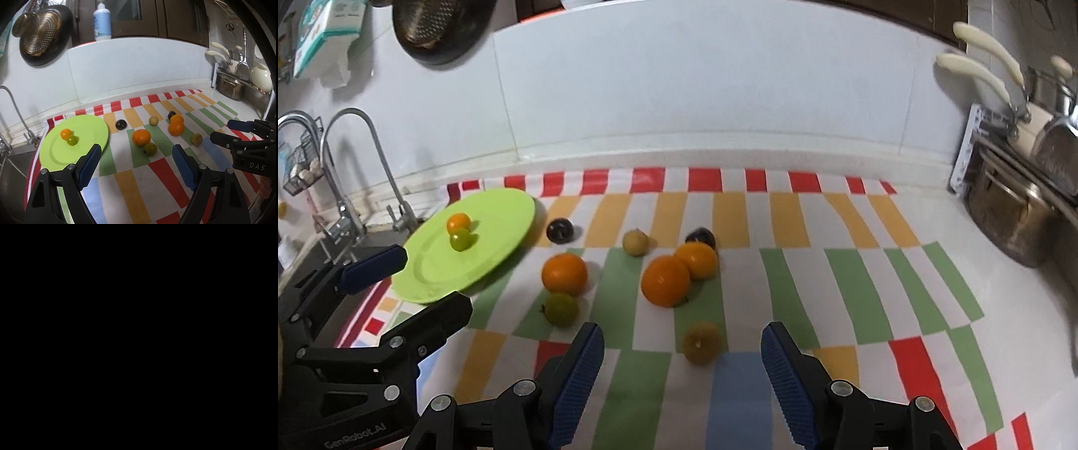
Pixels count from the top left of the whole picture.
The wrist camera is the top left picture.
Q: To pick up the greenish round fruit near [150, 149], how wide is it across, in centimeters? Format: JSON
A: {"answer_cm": 2.7}
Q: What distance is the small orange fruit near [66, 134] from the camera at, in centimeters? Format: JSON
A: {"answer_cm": 23.7}
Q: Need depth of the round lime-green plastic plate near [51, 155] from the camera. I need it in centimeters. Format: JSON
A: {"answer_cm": 19.6}
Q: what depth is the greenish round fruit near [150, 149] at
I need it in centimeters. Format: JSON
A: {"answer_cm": 19.9}
